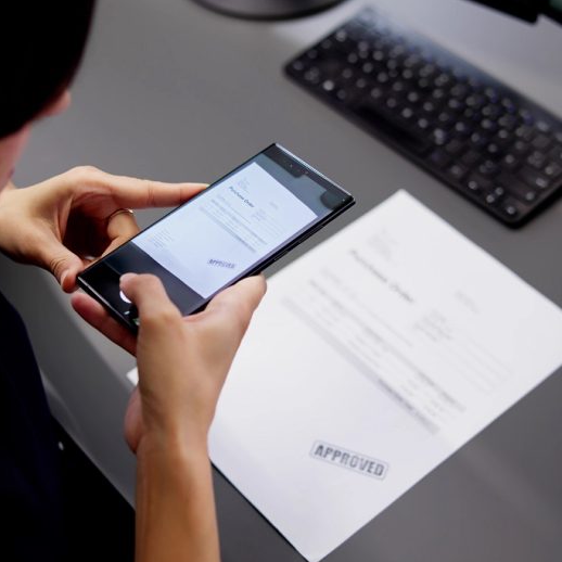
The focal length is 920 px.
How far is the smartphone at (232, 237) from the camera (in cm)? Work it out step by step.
Opposite edges: (110, 313), (319, 172)
Physical span across the line of sight ≈ 19.3 cm
Apparent span = sqrt((319 - 110)^2 + (313 - 172)^2) = 252 px
Distance = focal length * physical span / apparent span = 920 * 19.3 / 252 = 70.5 cm
